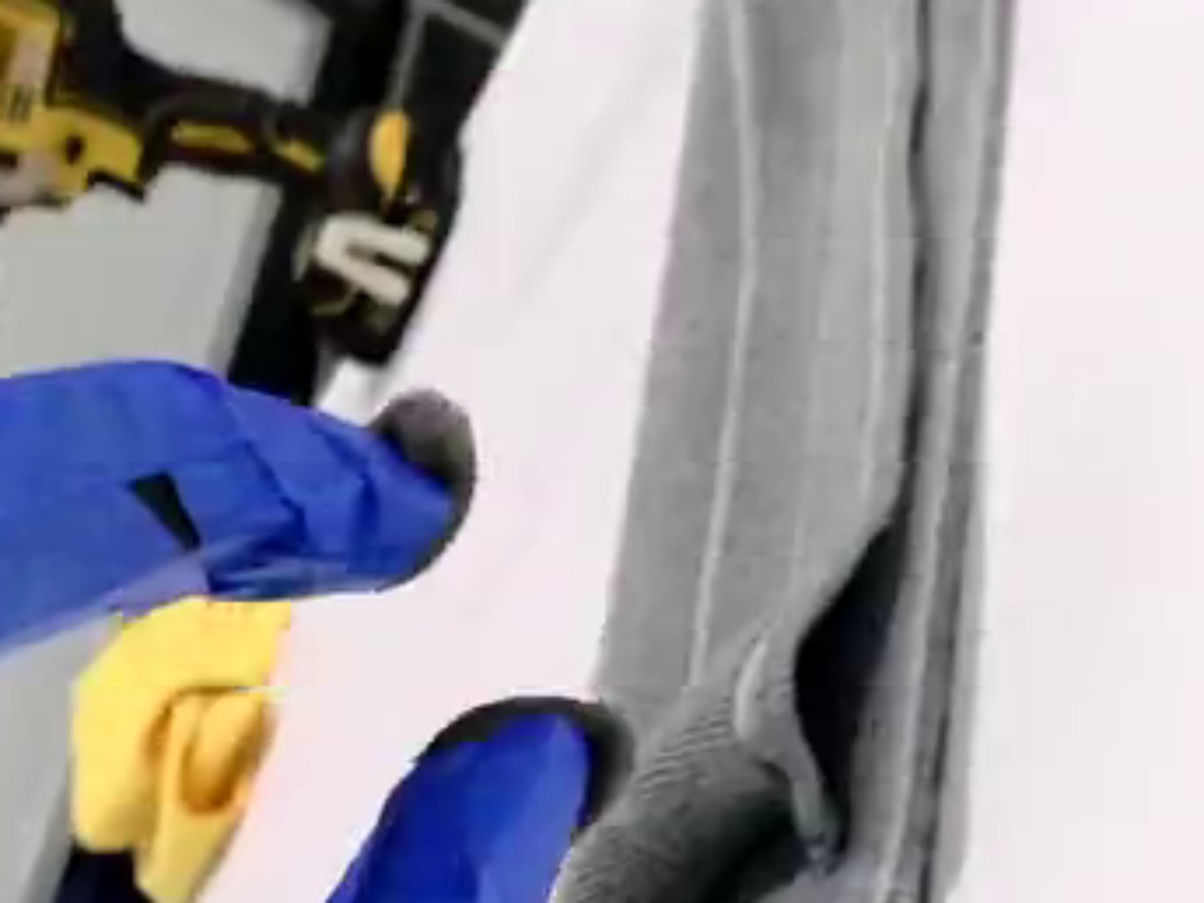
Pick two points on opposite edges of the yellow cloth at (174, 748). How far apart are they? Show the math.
True span ≈ 7.2 cm
Endpoints: (72, 734), (259, 761)
Span in the image = √((259 − 72)² + (761 − 734)²) = 189 px
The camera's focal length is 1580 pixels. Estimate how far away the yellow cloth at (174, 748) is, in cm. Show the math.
Distance = focal length × true span / span in the image = 1580 × 7.2 / 189 = 60.2 cm
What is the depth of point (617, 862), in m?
0.230
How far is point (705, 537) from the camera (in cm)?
28.1
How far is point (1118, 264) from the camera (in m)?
0.218
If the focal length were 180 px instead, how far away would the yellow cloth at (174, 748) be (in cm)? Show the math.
Distance = focal length × true span / span in the image = 180 × 7.2 / 189 = 6.9 cm
